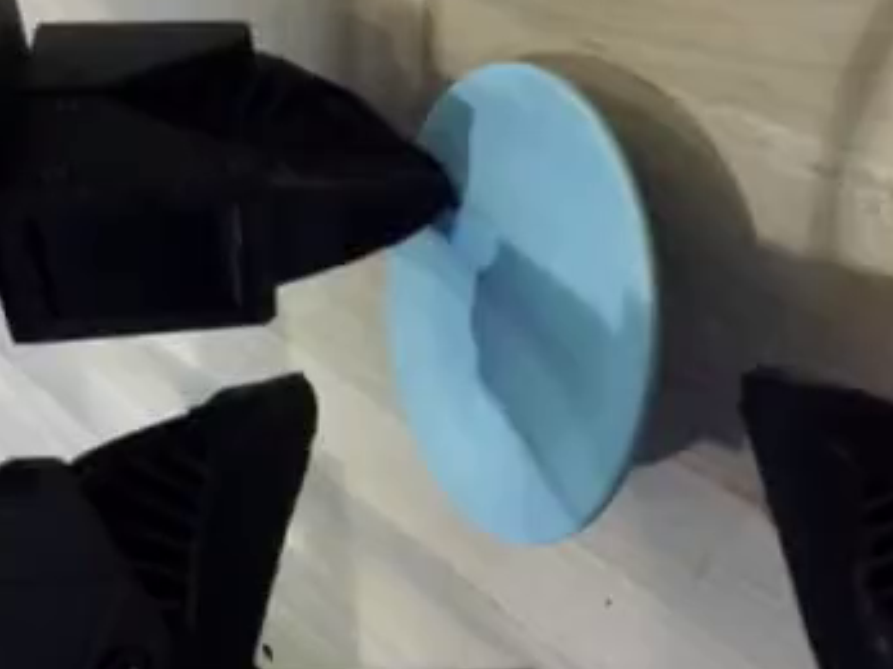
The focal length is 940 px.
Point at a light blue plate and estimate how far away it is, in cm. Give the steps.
Pixel: (523, 286)
Opposite edges: (523, 65), (523, 541)
Apparent size = 541 - 65 = 476 px
True size ≈ 11.1 cm
Depth = focal length × true size / apparent size = 940 × 11.1 / 476 = 21.9 cm
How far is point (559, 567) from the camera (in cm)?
28.6
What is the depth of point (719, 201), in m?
0.210
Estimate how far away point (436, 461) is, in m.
0.261
